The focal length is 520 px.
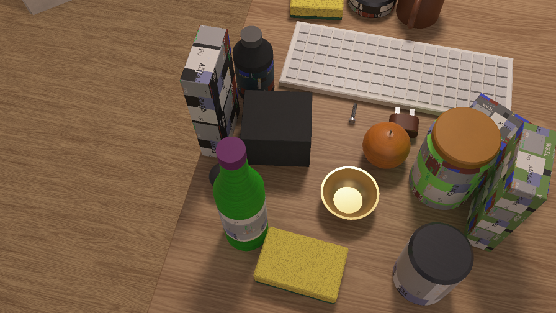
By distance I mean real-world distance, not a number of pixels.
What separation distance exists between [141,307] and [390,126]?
1.126 meters

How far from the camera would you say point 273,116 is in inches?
28.52

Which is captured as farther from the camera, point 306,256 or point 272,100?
point 272,100

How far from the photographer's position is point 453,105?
2.613 ft

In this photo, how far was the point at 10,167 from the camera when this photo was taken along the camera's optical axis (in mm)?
1799

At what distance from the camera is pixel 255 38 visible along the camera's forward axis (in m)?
0.723

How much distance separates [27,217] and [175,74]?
0.718 m

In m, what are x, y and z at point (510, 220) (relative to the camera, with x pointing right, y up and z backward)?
(0.273, -0.075, -0.614)

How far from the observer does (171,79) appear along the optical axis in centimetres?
196.4

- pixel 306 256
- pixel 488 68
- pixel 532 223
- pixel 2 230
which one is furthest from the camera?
pixel 2 230

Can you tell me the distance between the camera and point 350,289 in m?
0.684

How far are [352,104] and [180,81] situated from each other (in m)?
0.307

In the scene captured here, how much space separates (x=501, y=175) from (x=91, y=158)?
150.5 cm

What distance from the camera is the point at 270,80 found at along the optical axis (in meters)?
0.794

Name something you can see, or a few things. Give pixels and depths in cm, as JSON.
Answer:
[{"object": "box", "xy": [277, 127], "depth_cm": 71.6}, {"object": "bottle", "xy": [253, 61], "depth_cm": 74.3}, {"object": "keyboard", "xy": [393, 70], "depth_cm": 83.0}, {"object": "can", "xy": [432, 263], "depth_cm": 58.6}]

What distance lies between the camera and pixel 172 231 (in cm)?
167.9

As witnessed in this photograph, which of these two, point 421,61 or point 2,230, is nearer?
point 421,61

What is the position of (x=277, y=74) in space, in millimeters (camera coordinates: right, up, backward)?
(-1, 134, -851)
